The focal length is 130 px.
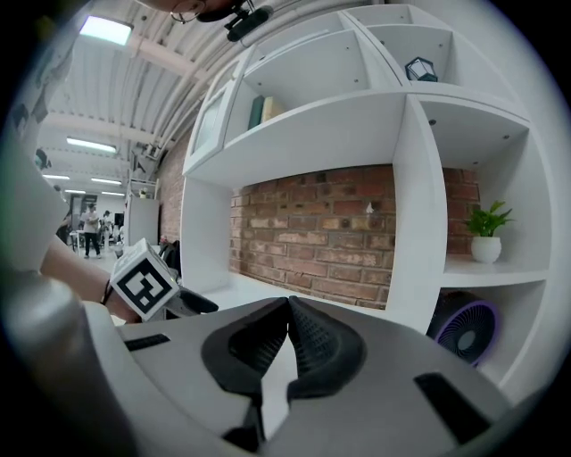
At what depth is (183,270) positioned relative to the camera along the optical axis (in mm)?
494

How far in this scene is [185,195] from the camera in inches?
19.43

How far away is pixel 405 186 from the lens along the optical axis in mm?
230

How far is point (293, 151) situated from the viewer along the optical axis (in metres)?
0.340

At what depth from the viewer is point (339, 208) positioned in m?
0.488

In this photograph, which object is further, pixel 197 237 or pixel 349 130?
pixel 197 237

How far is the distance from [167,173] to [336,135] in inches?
125.32

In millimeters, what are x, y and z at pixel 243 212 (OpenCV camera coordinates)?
(-256, -91, 759)

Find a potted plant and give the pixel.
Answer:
(486, 235)

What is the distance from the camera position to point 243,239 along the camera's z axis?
75.3 centimetres

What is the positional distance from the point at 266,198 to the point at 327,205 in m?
0.316

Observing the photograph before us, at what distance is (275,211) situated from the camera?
25.19 inches

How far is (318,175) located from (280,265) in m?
0.435

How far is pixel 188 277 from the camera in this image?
1.682 ft

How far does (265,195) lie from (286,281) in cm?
43.3

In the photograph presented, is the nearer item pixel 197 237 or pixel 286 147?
pixel 286 147

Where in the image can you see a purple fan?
(459,335)

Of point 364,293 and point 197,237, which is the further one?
point 197,237

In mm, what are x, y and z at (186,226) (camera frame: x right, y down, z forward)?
(-437, -10, 508)
